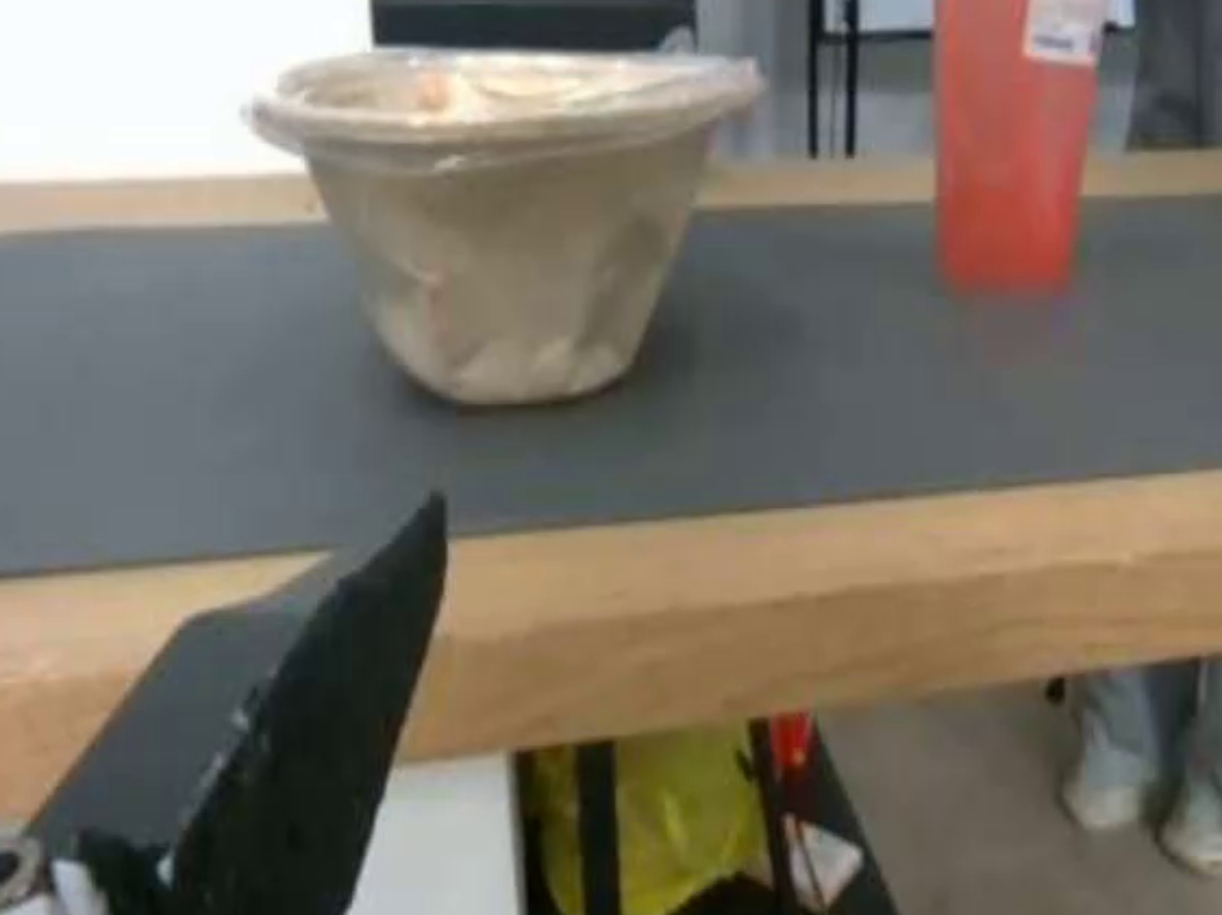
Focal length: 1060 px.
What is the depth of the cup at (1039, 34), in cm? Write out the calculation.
True size ≈ 6.2 cm
Edges: (936, 34), (1101, 34)
Size in pixels = 1101 - 936 = 165 px
Depth = focal length * true size / size in pixels = 1060 * 6.2 / 165 = 39.8 cm
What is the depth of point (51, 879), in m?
0.08
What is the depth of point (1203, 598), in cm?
24.2
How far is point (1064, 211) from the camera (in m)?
0.42
